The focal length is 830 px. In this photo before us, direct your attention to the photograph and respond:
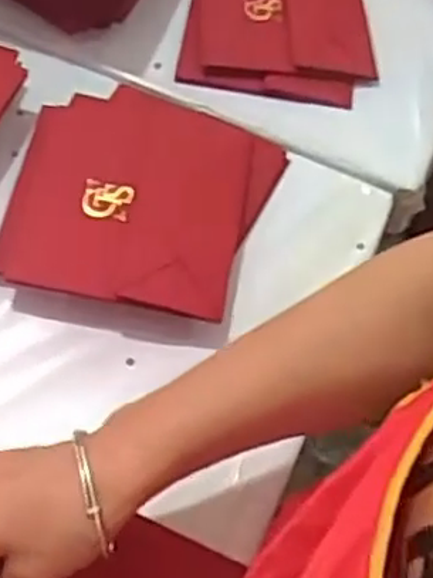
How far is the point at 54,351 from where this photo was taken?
52.8cm

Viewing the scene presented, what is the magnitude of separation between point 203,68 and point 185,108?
43mm

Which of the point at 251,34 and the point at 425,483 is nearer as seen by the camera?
the point at 425,483

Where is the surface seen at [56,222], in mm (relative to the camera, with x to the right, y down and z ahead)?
(-108, -45, 551)

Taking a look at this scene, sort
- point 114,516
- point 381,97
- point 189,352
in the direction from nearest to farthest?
1. point 114,516
2. point 189,352
3. point 381,97

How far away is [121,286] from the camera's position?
1.689 ft

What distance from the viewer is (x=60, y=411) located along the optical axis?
1.683ft

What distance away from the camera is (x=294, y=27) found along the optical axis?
0.664 m

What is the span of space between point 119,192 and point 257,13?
22.6 cm

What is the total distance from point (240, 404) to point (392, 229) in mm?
280

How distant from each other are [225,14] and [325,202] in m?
0.188

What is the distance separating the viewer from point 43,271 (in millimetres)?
527

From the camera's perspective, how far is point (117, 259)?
527 millimetres

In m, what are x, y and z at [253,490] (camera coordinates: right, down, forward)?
(0.020, 0.114, 0.495)

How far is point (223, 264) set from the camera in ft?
1.801

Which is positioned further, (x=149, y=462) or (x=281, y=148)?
(x=281, y=148)

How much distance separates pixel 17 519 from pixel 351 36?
47.0cm

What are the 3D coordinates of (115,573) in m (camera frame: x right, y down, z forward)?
(-0.054, 0.149, 0.453)

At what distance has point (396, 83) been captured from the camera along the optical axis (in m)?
0.653

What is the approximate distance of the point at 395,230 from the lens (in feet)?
2.069

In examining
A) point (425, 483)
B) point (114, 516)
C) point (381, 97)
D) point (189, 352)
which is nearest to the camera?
point (425, 483)

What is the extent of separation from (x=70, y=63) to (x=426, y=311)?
38.1 cm

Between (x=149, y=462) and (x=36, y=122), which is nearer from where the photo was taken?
(x=149, y=462)
